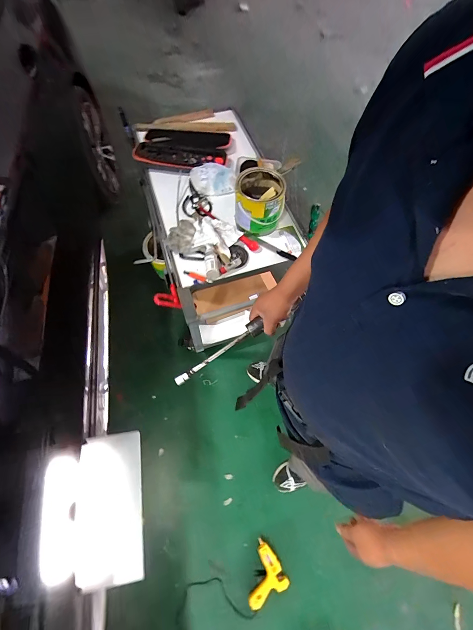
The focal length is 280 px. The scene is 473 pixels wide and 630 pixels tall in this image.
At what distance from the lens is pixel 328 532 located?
4.036 feet

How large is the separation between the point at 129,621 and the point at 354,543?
1062mm

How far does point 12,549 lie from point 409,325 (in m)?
1.71

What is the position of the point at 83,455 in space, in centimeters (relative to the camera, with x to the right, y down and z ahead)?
(-50.4, 46.1, 91.5)

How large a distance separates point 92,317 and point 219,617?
154.0cm

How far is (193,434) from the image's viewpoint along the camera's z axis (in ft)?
4.35

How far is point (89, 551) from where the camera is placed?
2.673ft

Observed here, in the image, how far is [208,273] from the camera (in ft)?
2.90

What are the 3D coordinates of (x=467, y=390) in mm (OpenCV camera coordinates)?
(142, 47, 171)

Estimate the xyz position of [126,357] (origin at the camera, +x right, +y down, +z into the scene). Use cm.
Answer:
(-61.6, 23.6, 155.5)

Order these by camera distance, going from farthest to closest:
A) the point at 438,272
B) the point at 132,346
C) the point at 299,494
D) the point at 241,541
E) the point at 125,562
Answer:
the point at 132,346 → the point at 299,494 → the point at 241,541 → the point at 125,562 → the point at 438,272

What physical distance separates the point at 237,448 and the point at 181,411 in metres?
0.32

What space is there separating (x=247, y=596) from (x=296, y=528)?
30.5 cm

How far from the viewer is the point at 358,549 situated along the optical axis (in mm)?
508

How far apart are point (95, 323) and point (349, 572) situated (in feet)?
5.84

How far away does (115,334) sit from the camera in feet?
5.18

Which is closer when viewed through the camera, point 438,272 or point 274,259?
point 438,272

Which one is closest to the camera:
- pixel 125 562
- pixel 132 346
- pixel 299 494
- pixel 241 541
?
pixel 125 562

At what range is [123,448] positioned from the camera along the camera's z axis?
937 millimetres

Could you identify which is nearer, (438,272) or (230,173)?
(438,272)

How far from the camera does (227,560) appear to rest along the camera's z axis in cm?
111.4

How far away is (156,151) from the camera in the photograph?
1083mm
